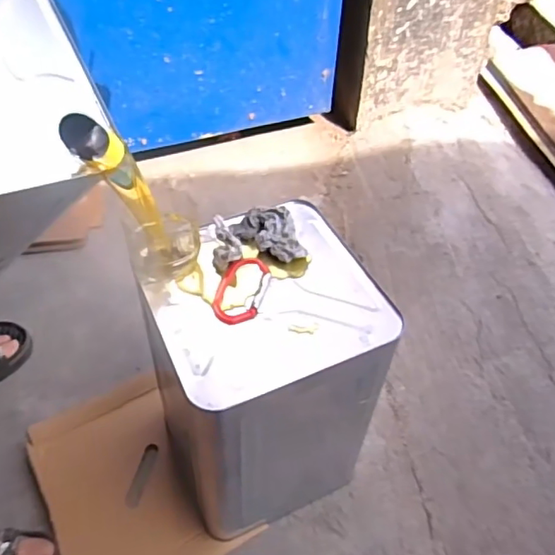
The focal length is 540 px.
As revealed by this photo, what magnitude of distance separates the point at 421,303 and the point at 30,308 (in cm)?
73.5

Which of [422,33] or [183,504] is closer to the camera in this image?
[183,504]

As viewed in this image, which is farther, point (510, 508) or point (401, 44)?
point (401, 44)

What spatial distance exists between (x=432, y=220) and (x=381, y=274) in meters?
0.159

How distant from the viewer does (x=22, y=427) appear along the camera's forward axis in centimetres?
84.6

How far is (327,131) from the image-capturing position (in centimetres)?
140.8

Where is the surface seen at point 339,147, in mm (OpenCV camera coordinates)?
(154, -323, 1348)

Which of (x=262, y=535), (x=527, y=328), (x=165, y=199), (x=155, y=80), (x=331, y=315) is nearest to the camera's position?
(x=331, y=315)

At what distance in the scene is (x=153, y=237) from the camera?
1.864 feet

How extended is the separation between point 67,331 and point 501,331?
76.2 cm

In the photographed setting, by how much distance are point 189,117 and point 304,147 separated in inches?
12.22

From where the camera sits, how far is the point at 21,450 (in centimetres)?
81.4

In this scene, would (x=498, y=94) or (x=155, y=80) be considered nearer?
(x=155, y=80)

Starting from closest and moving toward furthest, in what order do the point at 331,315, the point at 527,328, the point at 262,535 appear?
1. the point at 331,315
2. the point at 262,535
3. the point at 527,328

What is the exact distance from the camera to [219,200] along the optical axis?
3.963ft

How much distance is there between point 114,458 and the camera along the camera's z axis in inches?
31.79

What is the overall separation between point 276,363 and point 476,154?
88.6 cm

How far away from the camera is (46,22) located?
50.5 centimetres

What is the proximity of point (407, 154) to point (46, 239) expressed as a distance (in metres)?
0.791

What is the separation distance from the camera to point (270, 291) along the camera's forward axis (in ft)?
1.880

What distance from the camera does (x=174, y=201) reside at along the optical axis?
122.7cm

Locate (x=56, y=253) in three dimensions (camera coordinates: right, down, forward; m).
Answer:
(-0.442, -0.048, 1.078)

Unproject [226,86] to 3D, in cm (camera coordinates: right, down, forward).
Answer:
(-11.4, -42.4, 119.2)
